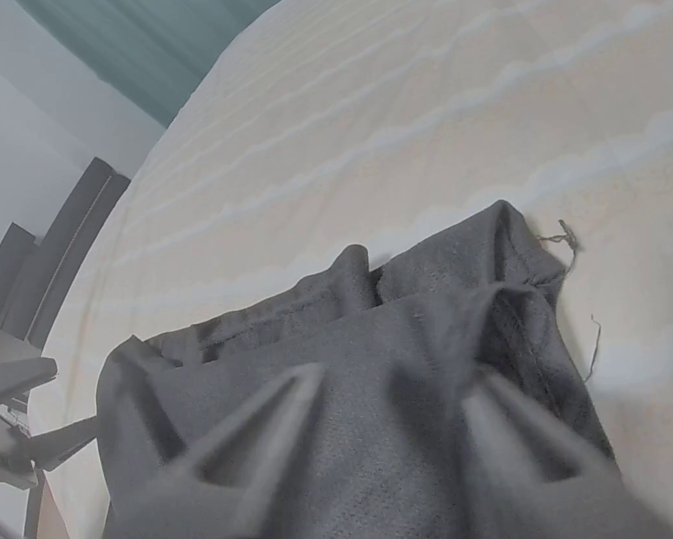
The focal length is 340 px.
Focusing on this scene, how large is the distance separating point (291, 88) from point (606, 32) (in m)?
0.326

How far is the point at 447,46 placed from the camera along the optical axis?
0.201m

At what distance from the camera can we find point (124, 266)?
0.464m

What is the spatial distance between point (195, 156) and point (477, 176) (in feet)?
1.514

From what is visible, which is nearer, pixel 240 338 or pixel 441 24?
pixel 240 338

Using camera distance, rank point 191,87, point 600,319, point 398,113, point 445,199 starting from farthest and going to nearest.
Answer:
1. point 191,87
2. point 398,113
3. point 445,199
4. point 600,319

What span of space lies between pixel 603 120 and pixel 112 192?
252.2cm

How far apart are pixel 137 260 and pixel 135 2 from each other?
1.922 m

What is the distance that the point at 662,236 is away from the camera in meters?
0.082

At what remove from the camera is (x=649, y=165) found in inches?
3.53

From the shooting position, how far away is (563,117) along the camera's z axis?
12.1 cm

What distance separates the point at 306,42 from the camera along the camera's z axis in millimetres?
428

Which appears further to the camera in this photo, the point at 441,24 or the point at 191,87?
the point at 191,87

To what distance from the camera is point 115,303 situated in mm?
417

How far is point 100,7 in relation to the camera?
1404 millimetres

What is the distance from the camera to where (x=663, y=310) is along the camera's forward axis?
0.077m

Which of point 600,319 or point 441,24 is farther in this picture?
point 441,24

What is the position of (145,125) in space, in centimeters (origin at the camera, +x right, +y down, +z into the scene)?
(-141.0, -96.3, 215.1)

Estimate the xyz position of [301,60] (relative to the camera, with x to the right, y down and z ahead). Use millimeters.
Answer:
(-52, -271, 393)

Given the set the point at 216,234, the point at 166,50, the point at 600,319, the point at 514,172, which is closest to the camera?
the point at 600,319

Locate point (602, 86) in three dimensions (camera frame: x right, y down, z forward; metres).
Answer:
(0.123, -0.079, 0.111)

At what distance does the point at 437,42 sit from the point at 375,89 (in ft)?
0.200

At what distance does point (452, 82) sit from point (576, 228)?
0.129 m
